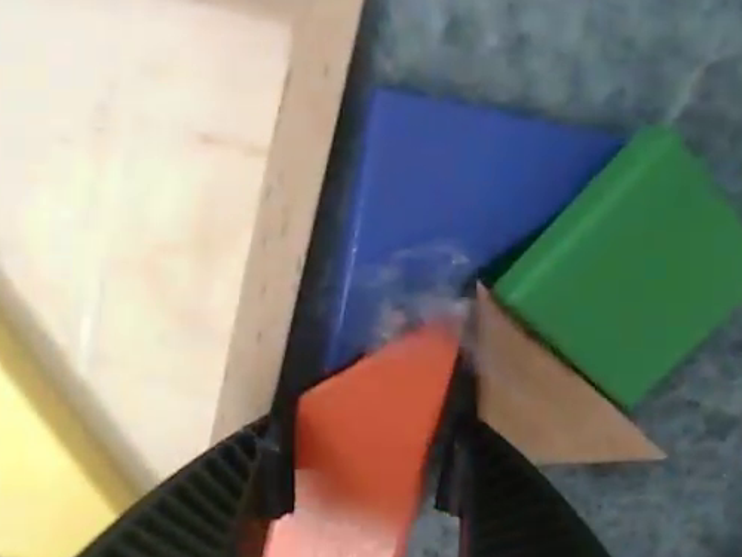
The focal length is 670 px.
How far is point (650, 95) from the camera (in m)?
0.115
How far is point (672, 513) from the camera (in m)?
0.132
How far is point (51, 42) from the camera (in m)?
0.111
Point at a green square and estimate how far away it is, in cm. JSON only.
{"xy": [631, 268], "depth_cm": 10.9}
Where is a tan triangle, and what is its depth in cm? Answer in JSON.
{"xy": [549, 407], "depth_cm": 11.9}
